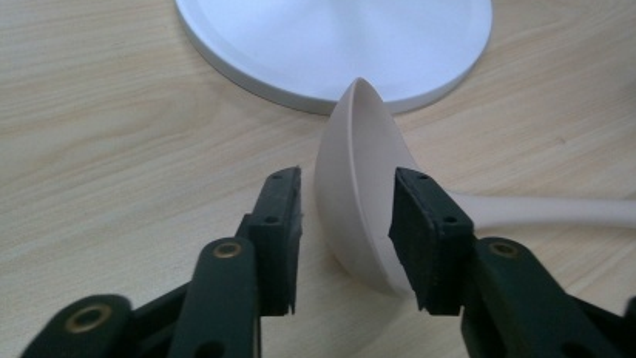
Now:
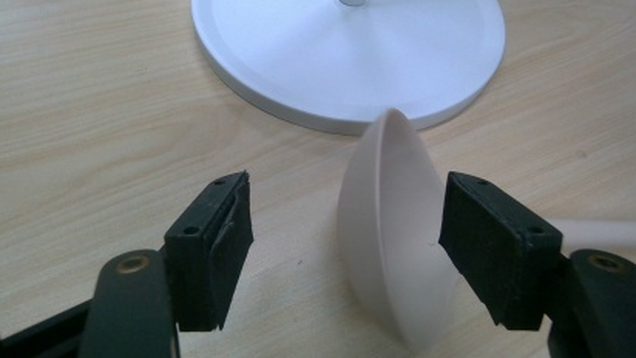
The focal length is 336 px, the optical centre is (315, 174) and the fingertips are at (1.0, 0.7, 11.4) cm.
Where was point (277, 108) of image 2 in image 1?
[259, 87]
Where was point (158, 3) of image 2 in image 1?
out of view
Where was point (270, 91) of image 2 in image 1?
[254, 70]
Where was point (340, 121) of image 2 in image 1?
[323, 101]
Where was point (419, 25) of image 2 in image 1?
[406, 8]
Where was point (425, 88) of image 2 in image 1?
[408, 71]
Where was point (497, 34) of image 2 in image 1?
[484, 17]
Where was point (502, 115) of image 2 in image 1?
[485, 100]
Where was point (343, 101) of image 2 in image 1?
[326, 81]
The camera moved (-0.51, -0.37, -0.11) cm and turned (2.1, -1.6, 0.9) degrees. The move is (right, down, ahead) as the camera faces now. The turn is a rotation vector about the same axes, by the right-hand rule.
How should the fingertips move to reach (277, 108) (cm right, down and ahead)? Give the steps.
Match in image 1: (259, 87)
Lens distortion: small
Corrected for the turn = (259, 87) rotated by (-2.1, 1.6, -0.9) degrees = (268, 101)
Parallax in x = 268 − 277 = -9 px, too small to triangulate
Estimated depth ≈ 18.2 cm
Right of the camera = (x − centre x) × depth / focal length = (277 − 315) × 18.2 / 336 = -2.1 cm
Down from the camera = (y − centre y) × depth / focal length = (108 − 174) × 18.2 / 336 = -3.6 cm
From the fingertips = (right, down, depth) − fingertips = (-2.1, -3.6, 18.2) − (1.0, 0.7, 11.4) = (-3.1, -4.3, 6.8) cm
Between the fingers? no
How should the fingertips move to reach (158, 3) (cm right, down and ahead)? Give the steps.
Match in image 1: out of view, so can't triangulate
Estimated depth ≈ 21.9 cm
Right of the camera ≈ -10.3 cm
Down from the camera ≈ -11.3 cm
From the fingertips = (right, down, depth) − fingertips = (-10.3, -11.3, 21.9) − (1.0, 0.7, 11.4) = (-11.3, -12.0, 10.5) cm
Between the fingers? no
